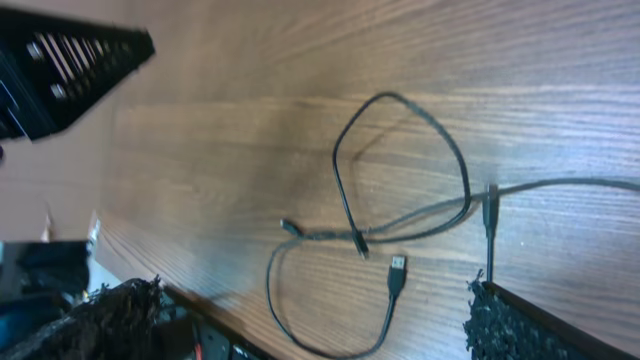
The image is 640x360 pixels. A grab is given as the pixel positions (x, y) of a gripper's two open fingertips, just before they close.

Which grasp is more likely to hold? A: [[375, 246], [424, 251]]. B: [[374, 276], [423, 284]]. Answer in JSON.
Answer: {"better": "B", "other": "misses"}

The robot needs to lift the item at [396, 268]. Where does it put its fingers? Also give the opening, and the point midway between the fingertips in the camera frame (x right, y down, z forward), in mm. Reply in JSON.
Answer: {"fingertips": [[382, 277], [413, 286]], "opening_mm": 36, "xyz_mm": [86, 111, 348]}

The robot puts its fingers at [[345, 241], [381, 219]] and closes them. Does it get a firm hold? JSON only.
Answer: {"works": true}

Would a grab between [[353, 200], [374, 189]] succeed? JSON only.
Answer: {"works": false, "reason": "misses"}

